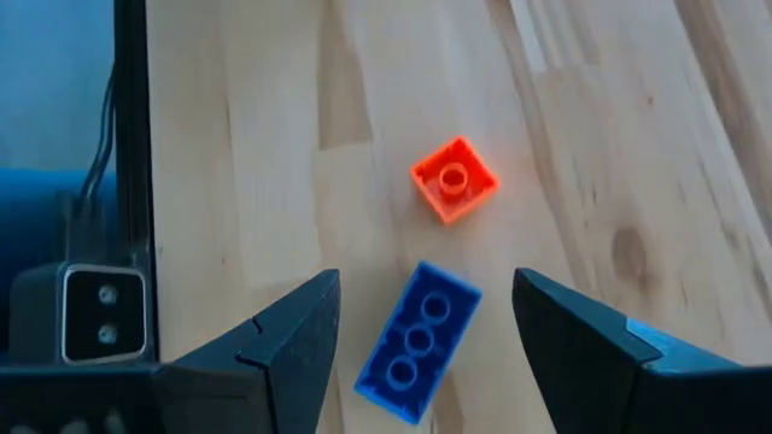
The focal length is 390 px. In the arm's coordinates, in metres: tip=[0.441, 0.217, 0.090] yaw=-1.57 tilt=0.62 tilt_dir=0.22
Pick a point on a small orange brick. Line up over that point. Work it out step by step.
Small orange brick: at (455, 180)
Where the gripper would land: (441, 296)
Offset right in the image ≈ 0.008 m
Offset up in the image ≈ 0.055 m
Image right, in the arm's axes = (cos(yaw), sin(yaw)) = (cos(-1.57), sin(-1.57)) = (0.001, -1.000)
Image up, in the arm's axes = (-sin(yaw), cos(yaw)) = (1.000, 0.001)
Move = offset right × image right + offset up × image up = 0.008 × (0.001, -1.000) + 0.055 × (1.000, 0.001) = (0.055, -0.008) m
Target = tip + move = (0.441, 0.217) + (0.055, -0.008) = (0.496, 0.209) m
Distance to move = √(0.055² + (-0.008)²) = 0.056 m
Lined up to begin with (within 0.02 m)? 0.056 ≥ 0.02, so no
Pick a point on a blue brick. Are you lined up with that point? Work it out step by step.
Blue brick: at (421, 341)
Where the gripper would land: (441, 296)
Offset right in the image ≈ -0.009 m
Offset up in the image ≈ -0.020 m
Image right, in the arm's axes = (cos(yaw), sin(yaw)) = (cos(-1.57), sin(-1.57)) = (0.001, -1.000)
Image up, in the arm's axes = (-sin(yaw), cos(yaw)) = (1.000, 0.001)
Move = offset right × image right + offset up × image up = -0.009 × (0.001, -1.000) + (-0.020) × (1.000, 0.001) = (-0.020, 0.009) m
Target = tip + move = (0.441, 0.217) + (-0.020, 0.009) = (0.421, 0.226) m
Distance to move = √((-0.020)² + 0.009²) = 0.022 m
Lined up (within 0.02 m)? 0.022 ≥ 0.02, so no
